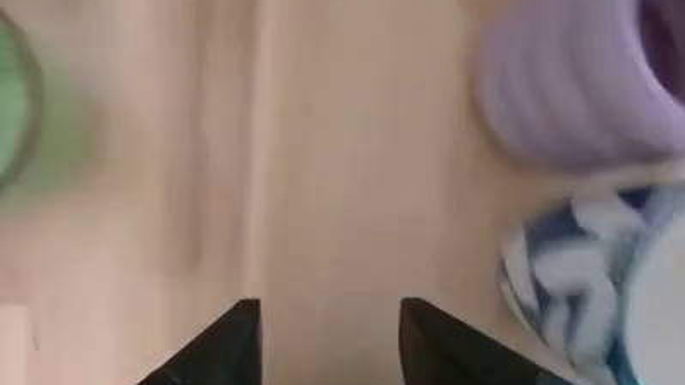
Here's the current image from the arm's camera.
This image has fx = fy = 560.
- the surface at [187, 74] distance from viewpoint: 29.6 cm
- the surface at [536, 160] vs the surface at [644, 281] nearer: the surface at [644, 281]
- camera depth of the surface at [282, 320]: 26.4 cm
